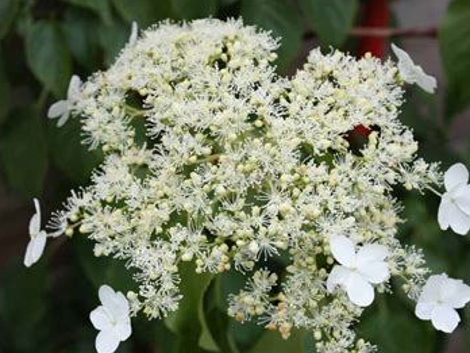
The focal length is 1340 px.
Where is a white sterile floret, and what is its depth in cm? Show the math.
Position in the image: (461, 200)
Edges: (458, 233), (463, 165)
Apparent size = √((463 − 458)² + (233 − 165)²) = 68 px
Physical size ≈ 2.9 cm
Depth = focal length × physical size / apparent size = 1340 × 2.9 / 68 = 57.1 cm
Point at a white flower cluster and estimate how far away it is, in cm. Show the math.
Position in the image: (258, 185)
Edges: (72, 92), (465, 291)
Apparent size = √((465 − 72)² + (291 − 92)²) = 441 px
Physical size ≈ 18.6 cm
Depth = focal length × physical size / apparent size = 1340 × 18.6 / 441 = 56.5 cm
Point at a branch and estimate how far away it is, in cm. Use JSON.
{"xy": [432, 29], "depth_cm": 79.3}
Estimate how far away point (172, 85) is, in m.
0.590
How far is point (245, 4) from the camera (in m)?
0.704
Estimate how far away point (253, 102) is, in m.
0.566
